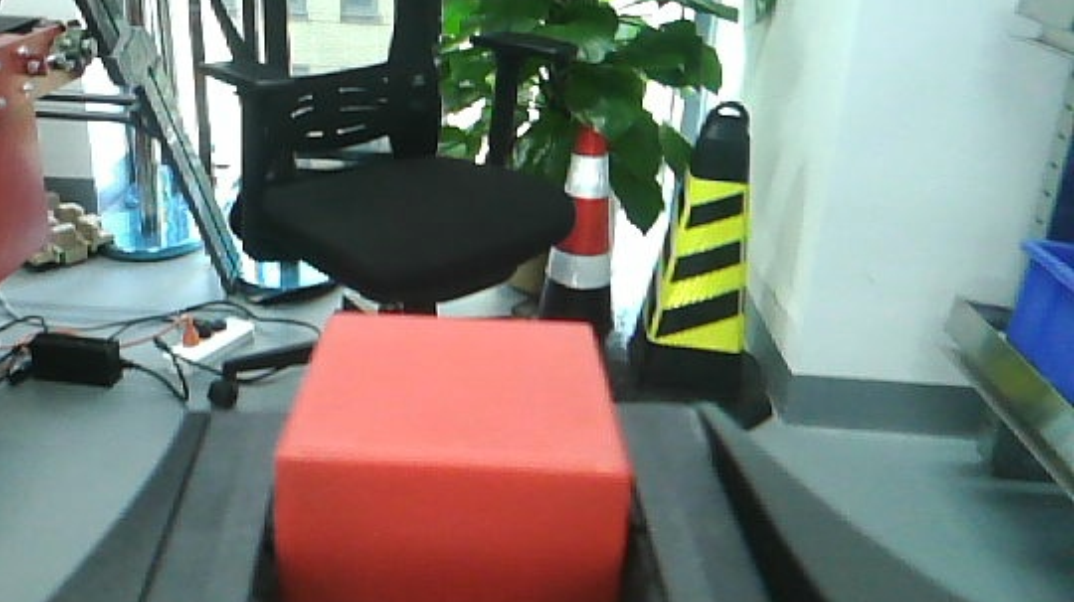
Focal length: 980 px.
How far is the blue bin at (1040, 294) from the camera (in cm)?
142.1
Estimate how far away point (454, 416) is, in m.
0.084
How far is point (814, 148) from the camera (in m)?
1.791
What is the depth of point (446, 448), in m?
0.080
